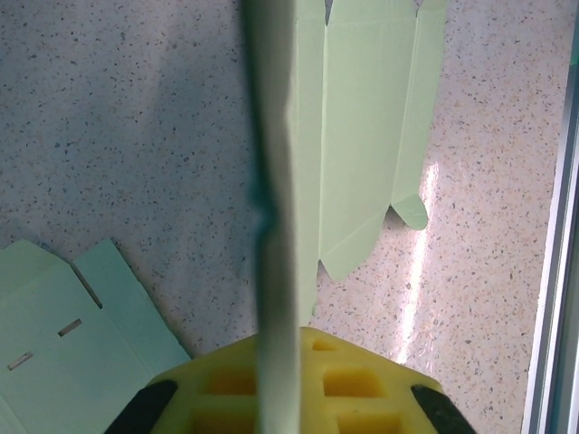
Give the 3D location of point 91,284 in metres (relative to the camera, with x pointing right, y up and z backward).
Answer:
(-0.162, -0.055, -0.286)

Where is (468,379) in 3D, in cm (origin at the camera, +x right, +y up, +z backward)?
(16.1, -14.7, -31.5)

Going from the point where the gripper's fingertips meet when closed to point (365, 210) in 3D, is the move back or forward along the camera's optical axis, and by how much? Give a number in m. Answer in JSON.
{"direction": "forward", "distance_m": 0.195}

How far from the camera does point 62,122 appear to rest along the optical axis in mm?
291

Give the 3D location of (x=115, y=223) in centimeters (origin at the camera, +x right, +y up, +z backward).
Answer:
(-14.5, -0.6, -29.1)

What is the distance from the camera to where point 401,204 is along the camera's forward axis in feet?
1.020

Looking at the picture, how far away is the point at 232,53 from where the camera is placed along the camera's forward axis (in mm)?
311

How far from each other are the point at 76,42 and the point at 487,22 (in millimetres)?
379

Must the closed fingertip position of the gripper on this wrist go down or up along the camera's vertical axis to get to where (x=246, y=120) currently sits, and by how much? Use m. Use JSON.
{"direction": "up", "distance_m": 0.118}

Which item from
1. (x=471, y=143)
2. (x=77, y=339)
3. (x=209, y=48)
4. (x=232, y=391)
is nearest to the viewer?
(x=232, y=391)

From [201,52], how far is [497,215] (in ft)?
1.011

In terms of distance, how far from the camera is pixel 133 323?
0.287 m

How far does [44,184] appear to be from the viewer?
0.287 meters

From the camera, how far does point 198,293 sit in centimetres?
29.5

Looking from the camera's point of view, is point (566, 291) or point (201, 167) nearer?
point (201, 167)

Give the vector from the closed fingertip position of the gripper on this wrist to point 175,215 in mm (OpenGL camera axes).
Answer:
(-97, 35, -204)

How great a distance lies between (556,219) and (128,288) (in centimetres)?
39.5

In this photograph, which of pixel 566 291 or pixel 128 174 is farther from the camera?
pixel 566 291

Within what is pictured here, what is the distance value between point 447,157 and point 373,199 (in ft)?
0.310

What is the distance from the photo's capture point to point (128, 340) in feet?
0.939

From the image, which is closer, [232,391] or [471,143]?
[232,391]

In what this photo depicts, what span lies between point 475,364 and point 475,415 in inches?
1.76

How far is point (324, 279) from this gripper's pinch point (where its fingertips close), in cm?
21.6

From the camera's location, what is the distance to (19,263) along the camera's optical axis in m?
0.281

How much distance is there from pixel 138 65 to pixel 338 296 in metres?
0.264

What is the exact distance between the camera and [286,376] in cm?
6.7

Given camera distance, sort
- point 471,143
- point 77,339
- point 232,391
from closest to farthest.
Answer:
point 232,391
point 77,339
point 471,143
